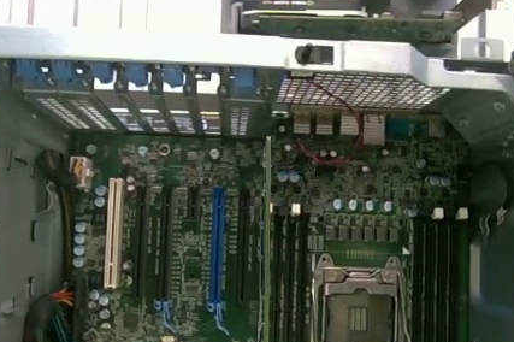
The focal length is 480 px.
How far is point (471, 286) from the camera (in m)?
0.39
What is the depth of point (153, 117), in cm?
33.2
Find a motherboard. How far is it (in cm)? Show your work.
Pixel: (302, 251)
Edge pixels: (89, 282), (465, 282)
Span in the image = 465 - 89 = 376 px
Real span ≈ 30.3 cm
Distance = focal length * real span / span in the image = 480 * 30.3 / 376 = 38.7 cm
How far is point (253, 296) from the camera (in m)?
0.38
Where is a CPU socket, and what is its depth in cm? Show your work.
Pixel: (358, 302)
Edge pixels: (312, 318), (406, 318)
Span in the image = 406 - 312 = 94 px
Real span ≈ 7.6 cm
Distance = focal length * real span / span in the image = 480 * 7.6 / 94 = 38.8 cm
